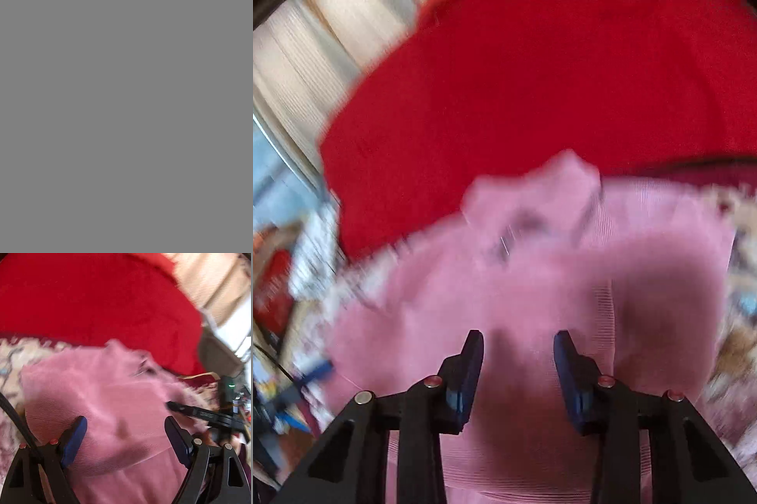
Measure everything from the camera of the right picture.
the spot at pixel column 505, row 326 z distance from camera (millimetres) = 151
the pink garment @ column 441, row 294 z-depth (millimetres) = 213
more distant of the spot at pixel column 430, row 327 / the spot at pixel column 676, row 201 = spot at pixel column 430, row 327
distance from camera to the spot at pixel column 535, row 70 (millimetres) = 298
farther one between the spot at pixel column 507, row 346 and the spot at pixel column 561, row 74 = spot at pixel column 561, row 74
